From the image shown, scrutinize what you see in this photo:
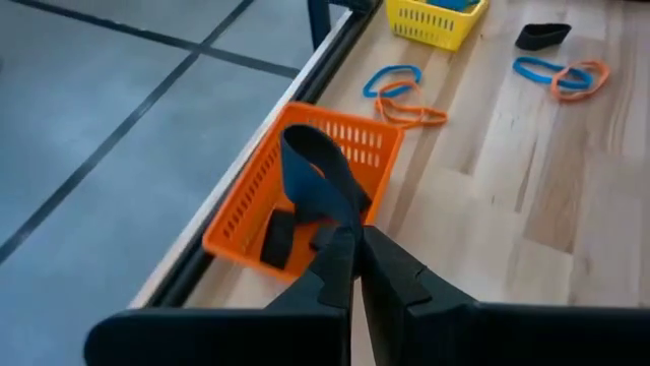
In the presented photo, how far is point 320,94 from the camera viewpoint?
1.259 ft

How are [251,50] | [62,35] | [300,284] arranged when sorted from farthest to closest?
[62,35], [251,50], [300,284]

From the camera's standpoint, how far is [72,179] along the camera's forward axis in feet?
4.890

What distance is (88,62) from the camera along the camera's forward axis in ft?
6.403

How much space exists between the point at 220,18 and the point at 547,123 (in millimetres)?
2159

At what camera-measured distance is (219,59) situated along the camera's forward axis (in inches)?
71.89

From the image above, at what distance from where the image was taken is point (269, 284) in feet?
0.912

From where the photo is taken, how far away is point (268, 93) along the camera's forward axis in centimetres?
163.6

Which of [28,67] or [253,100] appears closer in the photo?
[253,100]

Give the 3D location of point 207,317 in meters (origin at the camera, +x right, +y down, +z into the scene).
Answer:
(-0.013, 0.014, 0.035)

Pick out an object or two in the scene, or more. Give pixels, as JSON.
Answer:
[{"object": "dark band", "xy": [317, 183]}]

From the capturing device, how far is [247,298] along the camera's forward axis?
274 mm

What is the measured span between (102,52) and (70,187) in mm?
1004

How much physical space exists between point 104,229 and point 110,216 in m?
0.060

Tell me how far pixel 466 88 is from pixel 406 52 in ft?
0.300

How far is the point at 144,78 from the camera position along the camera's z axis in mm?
1814

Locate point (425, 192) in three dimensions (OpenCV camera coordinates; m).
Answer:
(0.091, 0.006, 0.307)

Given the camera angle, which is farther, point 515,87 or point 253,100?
point 253,100
